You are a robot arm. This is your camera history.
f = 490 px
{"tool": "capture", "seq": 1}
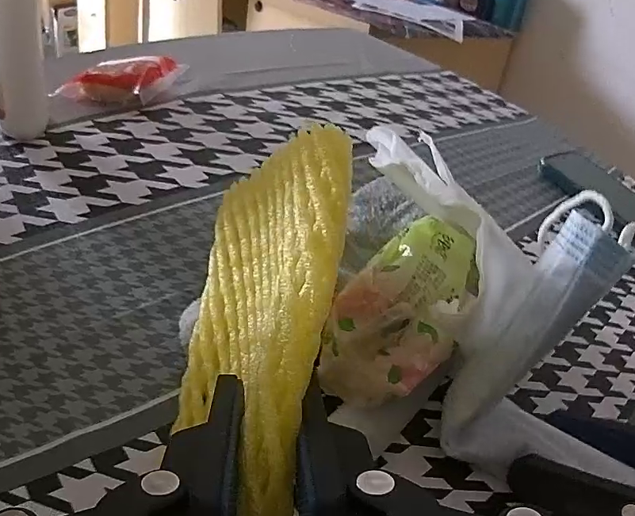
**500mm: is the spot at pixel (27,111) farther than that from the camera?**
no

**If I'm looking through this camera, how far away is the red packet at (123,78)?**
325mm

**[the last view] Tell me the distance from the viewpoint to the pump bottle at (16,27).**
235mm

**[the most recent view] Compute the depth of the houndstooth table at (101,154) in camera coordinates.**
263mm

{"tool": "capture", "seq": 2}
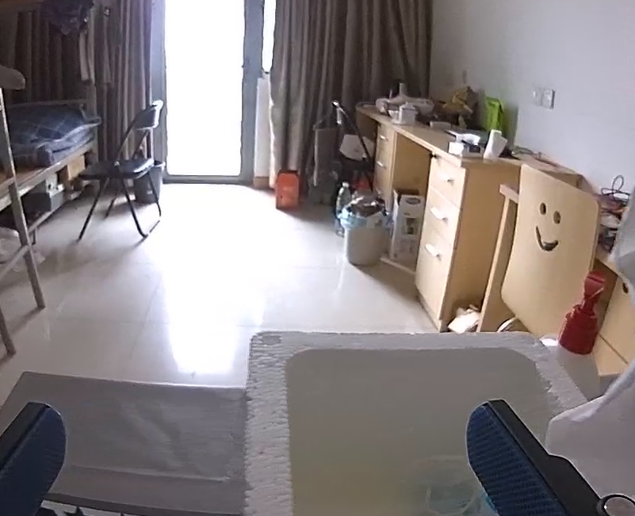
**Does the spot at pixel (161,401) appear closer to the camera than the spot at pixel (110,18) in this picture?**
yes

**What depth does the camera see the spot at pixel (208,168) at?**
3764mm

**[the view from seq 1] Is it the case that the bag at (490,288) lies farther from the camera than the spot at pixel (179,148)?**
no

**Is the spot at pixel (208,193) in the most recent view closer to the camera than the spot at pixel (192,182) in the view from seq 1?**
no

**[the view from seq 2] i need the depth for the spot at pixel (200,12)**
3297mm

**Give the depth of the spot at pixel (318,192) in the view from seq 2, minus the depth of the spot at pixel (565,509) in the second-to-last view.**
3218mm

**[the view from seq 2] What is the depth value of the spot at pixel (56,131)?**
2759mm

